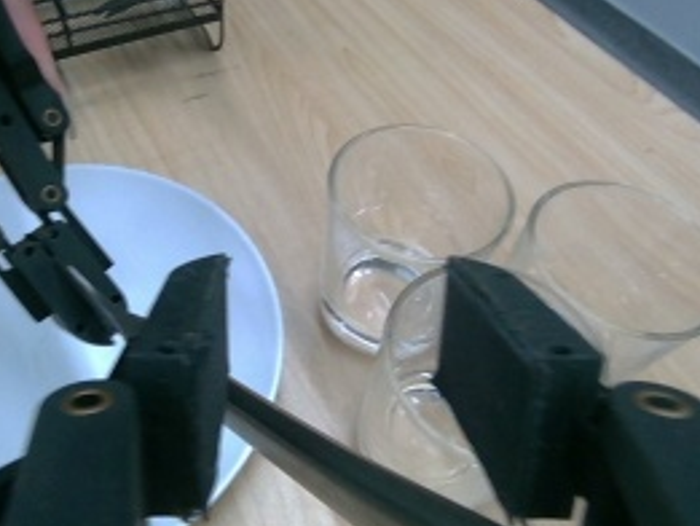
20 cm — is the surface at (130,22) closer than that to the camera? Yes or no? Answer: No
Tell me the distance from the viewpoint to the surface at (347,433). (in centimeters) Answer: Around 25.6 cm.
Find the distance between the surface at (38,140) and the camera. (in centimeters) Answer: About 16.4 cm.
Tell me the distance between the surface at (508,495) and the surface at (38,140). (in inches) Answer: roughly 6.2 in
